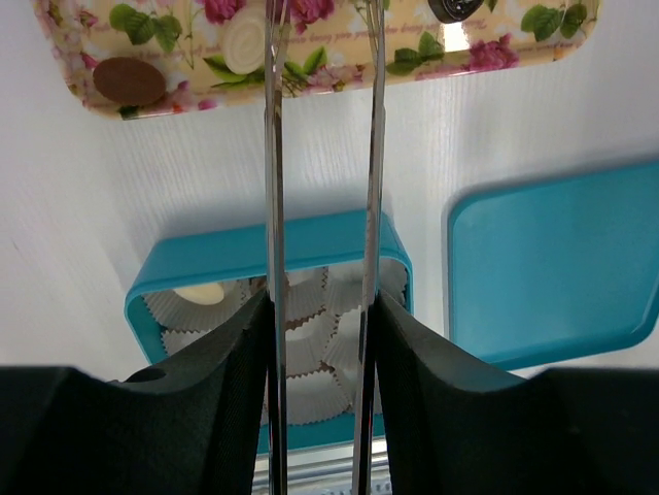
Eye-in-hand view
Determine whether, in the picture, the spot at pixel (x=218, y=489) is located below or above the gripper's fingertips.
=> Below.
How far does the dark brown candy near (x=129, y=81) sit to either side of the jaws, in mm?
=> Left by 104mm.
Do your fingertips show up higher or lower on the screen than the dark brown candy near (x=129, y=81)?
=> Lower.
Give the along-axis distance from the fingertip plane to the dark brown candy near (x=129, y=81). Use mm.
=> 127mm.
